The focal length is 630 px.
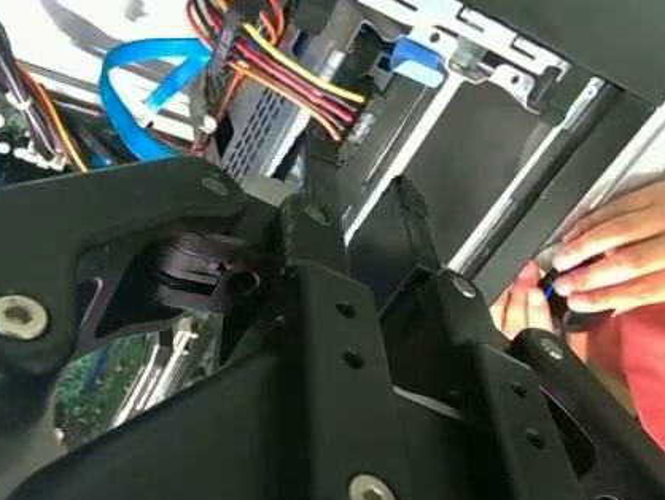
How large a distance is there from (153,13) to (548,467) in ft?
1.002

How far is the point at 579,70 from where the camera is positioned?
0.675 feet

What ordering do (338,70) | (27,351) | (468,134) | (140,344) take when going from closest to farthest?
(27,351) → (338,70) → (468,134) → (140,344)

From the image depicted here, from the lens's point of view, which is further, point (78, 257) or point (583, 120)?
point (583, 120)

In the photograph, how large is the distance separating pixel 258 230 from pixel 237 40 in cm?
9.5

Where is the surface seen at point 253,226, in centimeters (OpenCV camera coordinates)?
(-1.5, -0.4, 11.9)

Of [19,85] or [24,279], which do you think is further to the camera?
[19,85]

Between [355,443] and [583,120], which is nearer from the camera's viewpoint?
[355,443]

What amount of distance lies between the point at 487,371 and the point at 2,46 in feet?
0.754

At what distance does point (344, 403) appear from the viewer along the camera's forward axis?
0.077 metres

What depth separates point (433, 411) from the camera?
0.314ft

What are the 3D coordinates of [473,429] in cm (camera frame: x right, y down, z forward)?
(2.0, 2.6, 9.3)

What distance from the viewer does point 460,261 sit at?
0.817 feet

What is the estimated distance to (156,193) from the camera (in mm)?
102

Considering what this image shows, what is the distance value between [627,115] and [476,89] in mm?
83

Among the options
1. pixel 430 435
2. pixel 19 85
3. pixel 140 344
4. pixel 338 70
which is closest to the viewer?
pixel 430 435

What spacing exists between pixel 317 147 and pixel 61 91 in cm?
23.2

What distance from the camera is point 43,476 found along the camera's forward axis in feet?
0.200

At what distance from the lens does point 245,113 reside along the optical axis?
0.861 ft

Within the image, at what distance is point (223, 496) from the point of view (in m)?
0.068

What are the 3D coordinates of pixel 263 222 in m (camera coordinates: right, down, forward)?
(-0.013, -0.005, 0.121)

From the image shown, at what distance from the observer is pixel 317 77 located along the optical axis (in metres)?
0.206

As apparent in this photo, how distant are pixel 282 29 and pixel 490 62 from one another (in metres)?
0.084
